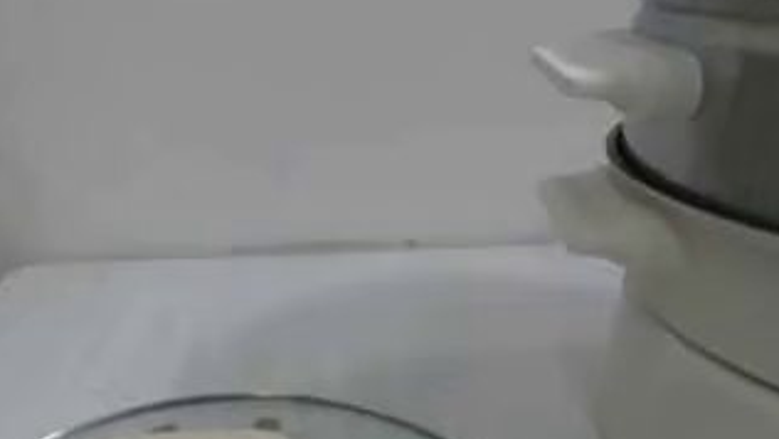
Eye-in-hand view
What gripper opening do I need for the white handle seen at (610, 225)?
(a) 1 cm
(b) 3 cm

(b) 3 cm

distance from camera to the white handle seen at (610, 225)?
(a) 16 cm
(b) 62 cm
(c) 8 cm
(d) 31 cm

(d) 31 cm

